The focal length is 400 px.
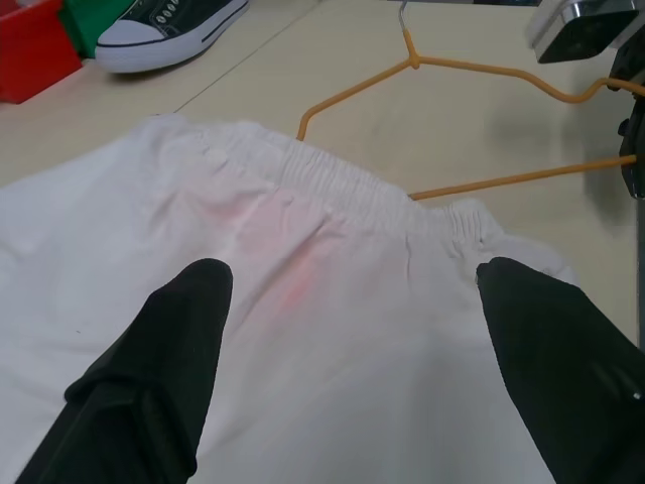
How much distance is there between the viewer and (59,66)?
458 millimetres

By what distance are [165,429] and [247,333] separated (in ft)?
0.417

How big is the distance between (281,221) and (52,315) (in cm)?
13.8

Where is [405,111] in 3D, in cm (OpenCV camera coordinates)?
(7.0, -11.1, 33.1)

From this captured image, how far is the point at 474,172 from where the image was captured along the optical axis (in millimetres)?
269

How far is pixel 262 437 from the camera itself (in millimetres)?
163

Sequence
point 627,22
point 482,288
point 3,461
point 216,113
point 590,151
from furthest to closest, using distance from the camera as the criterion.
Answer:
point 216,113
point 590,151
point 627,22
point 3,461
point 482,288

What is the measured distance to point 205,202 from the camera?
0.241m

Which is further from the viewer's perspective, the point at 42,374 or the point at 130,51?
the point at 130,51

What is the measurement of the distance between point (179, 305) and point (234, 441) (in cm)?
11.5

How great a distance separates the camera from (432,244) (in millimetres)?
214

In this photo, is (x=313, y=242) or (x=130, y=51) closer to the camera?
(x=313, y=242)

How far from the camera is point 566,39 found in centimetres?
22.1

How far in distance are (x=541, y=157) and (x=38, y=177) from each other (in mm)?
384

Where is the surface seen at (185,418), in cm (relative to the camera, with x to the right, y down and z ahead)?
(-2.3, 2.9, 6.6)

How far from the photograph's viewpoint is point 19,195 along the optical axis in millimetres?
302

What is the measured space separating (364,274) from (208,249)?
0.294ft

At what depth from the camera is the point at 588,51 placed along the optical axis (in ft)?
0.758

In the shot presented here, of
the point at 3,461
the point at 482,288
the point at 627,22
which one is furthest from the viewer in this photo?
the point at 627,22

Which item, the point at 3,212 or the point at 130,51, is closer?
the point at 3,212

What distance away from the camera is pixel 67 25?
0.453 m

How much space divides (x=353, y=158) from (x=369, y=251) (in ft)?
0.332

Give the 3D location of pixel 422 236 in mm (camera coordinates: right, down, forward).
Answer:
(55, -4, 218)
